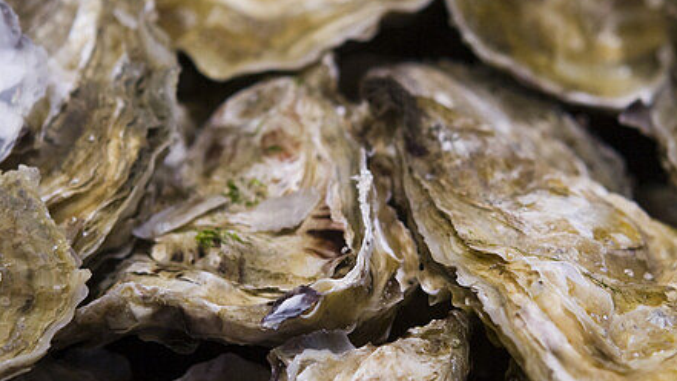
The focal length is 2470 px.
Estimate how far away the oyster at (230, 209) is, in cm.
40.3
